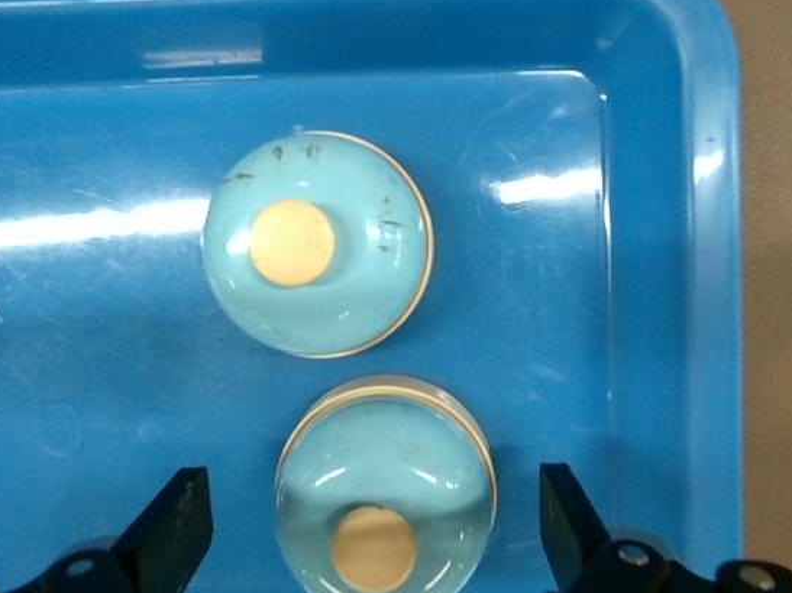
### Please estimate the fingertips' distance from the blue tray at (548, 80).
128 mm

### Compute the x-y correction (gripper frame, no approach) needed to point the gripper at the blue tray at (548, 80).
right 51 mm and up 116 mm

